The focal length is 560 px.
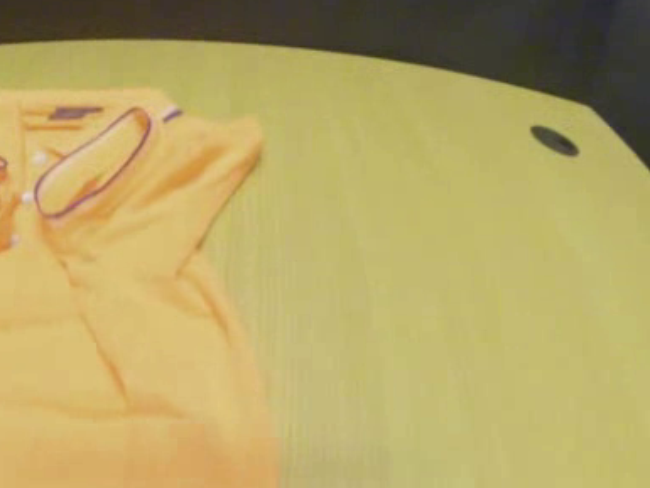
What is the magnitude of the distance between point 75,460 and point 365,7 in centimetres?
58.2

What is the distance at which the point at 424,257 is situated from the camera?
0.325 m

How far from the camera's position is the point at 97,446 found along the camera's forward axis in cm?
18.2

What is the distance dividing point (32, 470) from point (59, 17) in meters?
0.577

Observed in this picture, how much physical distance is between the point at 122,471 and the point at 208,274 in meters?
0.118

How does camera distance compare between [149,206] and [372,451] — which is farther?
[149,206]

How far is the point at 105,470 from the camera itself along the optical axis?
6.87 inches

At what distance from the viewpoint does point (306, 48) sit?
59.9 centimetres

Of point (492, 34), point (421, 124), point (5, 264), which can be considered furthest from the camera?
point (492, 34)

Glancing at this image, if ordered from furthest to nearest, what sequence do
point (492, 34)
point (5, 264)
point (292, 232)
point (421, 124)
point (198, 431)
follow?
point (492, 34), point (421, 124), point (292, 232), point (5, 264), point (198, 431)

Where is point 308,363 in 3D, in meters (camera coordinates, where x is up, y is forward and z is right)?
(-0.061, 0.242, -0.006)

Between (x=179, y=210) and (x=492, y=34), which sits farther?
(x=492, y=34)

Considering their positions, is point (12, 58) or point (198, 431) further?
point (12, 58)

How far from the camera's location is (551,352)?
0.285 meters

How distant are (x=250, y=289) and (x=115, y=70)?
1.136 ft

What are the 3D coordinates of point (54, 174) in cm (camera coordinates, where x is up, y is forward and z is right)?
(5.1, 28.9, -15.6)

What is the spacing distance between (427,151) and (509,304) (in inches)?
7.06

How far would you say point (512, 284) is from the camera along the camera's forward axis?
1.061ft

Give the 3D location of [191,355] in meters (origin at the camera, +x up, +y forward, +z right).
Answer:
(-0.055, 0.224, -0.057)

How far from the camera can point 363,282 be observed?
0.295 meters

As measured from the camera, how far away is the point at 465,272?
0.322 metres

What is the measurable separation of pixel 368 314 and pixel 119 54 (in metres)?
0.434

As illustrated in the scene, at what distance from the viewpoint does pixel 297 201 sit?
345 mm
